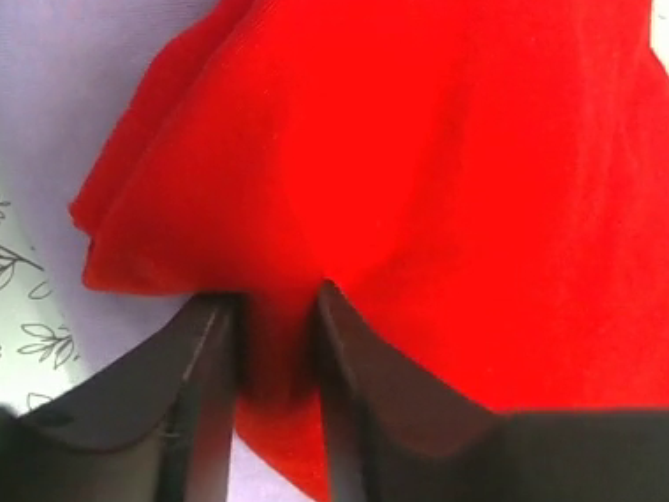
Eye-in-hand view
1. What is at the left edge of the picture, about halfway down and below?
It is a pale surface printed with dark outlines of leaves.
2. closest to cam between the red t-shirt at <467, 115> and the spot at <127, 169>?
the spot at <127, 169>
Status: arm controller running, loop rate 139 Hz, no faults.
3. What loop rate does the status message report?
The reported loop rate is 139 Hz.
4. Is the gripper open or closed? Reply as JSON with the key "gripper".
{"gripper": "closed"}
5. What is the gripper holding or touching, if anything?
A piece of red fabric
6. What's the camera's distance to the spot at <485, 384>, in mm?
209 mm
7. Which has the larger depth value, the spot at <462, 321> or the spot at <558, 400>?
the spot at <558, 400>
